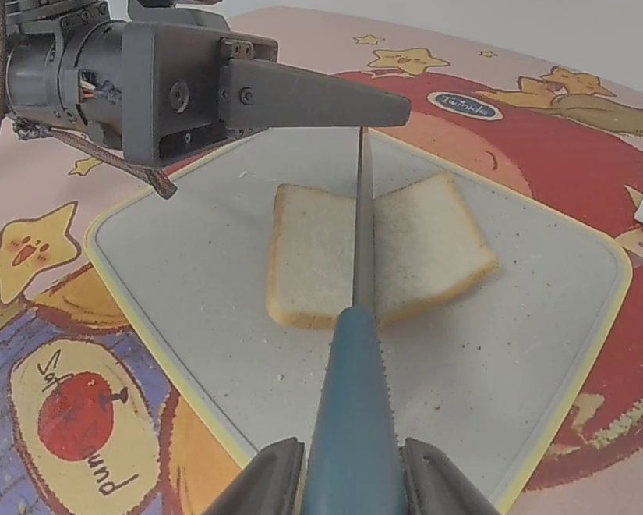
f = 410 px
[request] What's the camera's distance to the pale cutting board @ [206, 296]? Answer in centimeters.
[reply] 19.6cm
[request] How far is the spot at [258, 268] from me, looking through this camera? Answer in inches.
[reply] 8.0in
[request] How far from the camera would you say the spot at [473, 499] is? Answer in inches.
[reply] 2.6in
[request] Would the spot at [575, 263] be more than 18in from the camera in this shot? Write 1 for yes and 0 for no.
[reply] 0
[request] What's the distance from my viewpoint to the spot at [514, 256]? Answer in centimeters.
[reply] 19.2cm
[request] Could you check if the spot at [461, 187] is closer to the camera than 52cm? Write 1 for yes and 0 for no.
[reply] 1
